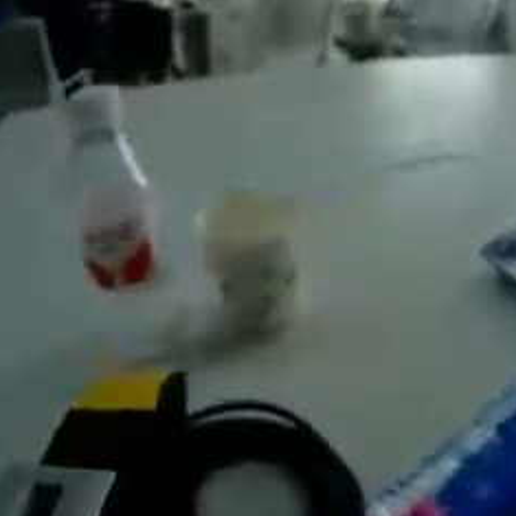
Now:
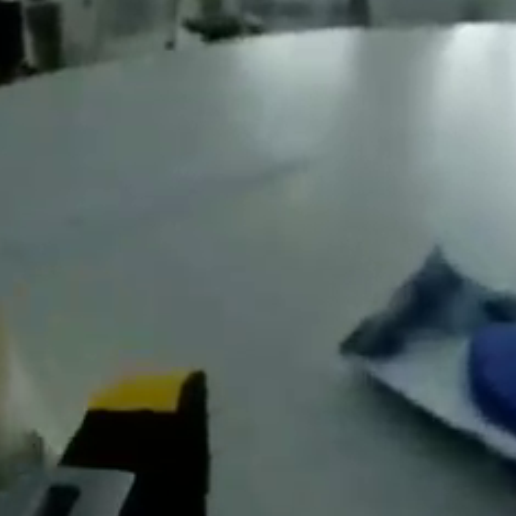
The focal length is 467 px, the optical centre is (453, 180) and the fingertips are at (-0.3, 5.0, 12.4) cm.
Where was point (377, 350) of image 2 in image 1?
[504, 254]
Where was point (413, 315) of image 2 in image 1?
out of view
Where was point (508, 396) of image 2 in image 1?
out of view
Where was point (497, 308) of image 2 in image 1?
out of view
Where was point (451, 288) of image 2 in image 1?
out of view
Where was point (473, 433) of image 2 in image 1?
out of view
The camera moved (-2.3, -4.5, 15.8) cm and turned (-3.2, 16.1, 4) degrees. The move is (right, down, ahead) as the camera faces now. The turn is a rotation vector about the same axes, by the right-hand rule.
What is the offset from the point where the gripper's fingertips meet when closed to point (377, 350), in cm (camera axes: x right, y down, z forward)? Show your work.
Match in image 1: (504, 254)
Lens distortion: too large to triangulate
Depth by eye ≈ 22.7 cm
Right of the camera ≈ -3.9 cm
Down from the camera ≈ 8.7 cm
Offset = (right, down, depth) - fingertips = (-3.9, 8.7, 22.7) - (-0.3, 5.0, 12.4) = (-3.6, 3.7, 10.3) cm
Is that point where the fingertips would close? no
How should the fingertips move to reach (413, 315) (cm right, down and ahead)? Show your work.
Match in image 1: out of view, so can't triangulate
Depth by eye ≈ 25.0 cm
Right of the camera ≈ -2.2 cm
Down from the camera ≈ 7.4 cm
Offset = (right, down, depth) - fingertips = (-2.2, 7.4, 25.0) - (-0.3, 5.0, 12.4) = (-1.9, 2.4, 12.6) cm
Is that point where the fingertips would close? no
